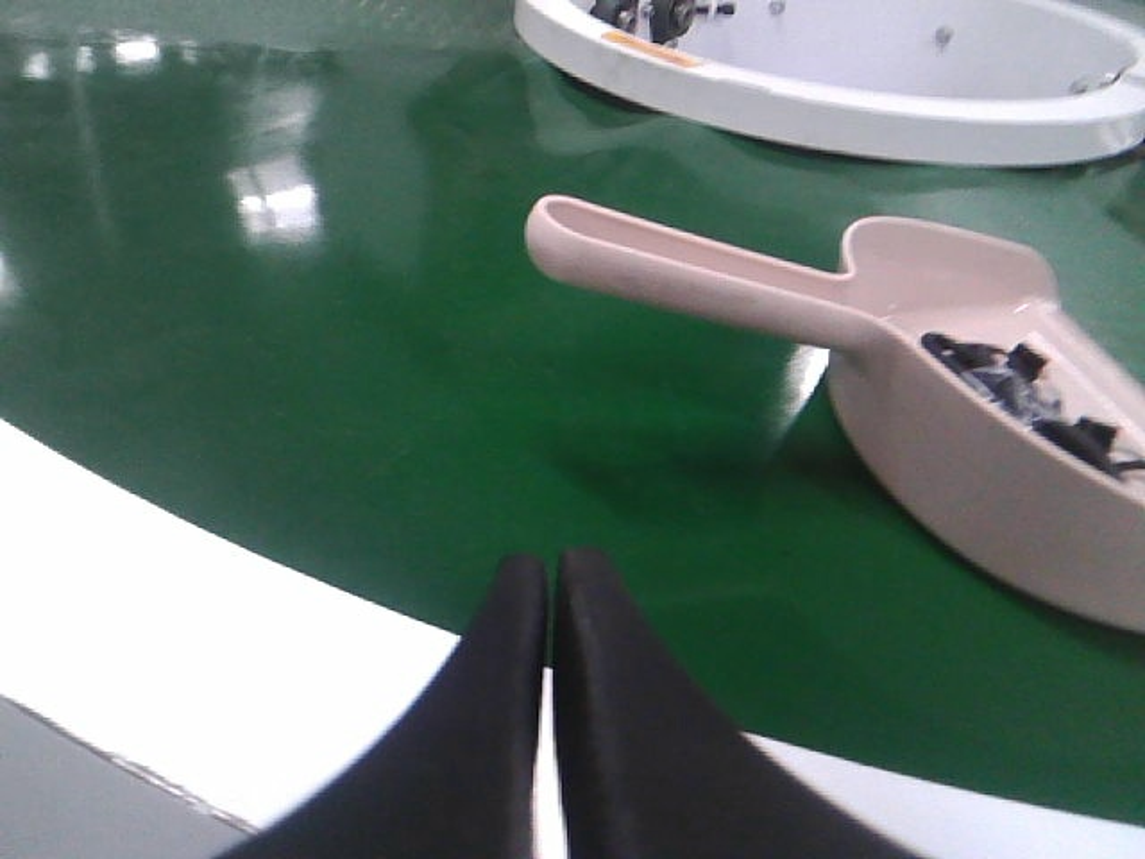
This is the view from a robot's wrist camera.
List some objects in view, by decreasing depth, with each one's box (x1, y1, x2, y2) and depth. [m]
1. black plastic part: [1007, 344, 1048, 383], 0.384 m
2. black plastic part: [921, 333, 1005, 374], 0.356 m
3. black plastic part: [1032, 421, 1118, 476], 0.316 m
4. pink plastic scoop: [526, 197, 1145, 632], 0.262 m

